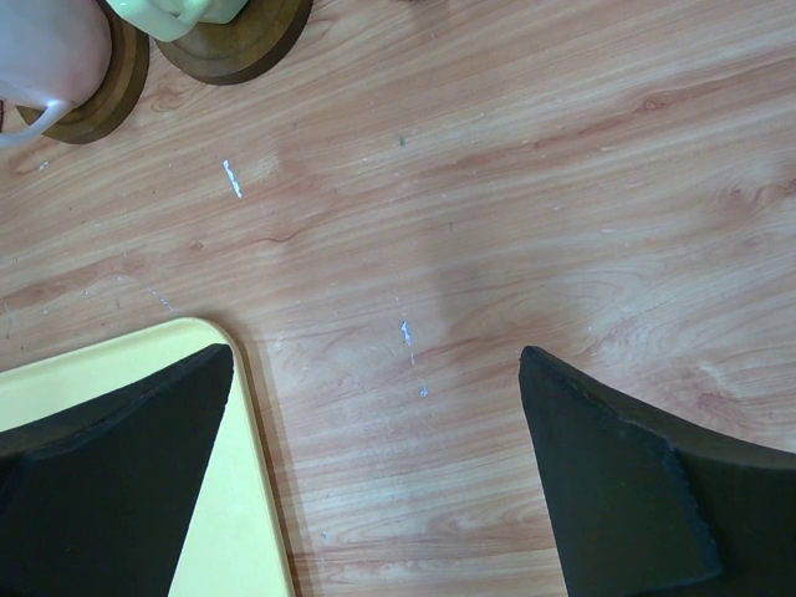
lateral correction for the yellow tray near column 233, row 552 ... left
Euclidean distance to the dark brown coaster near column 233, row 52 from fingertips (inches) ... 8.9
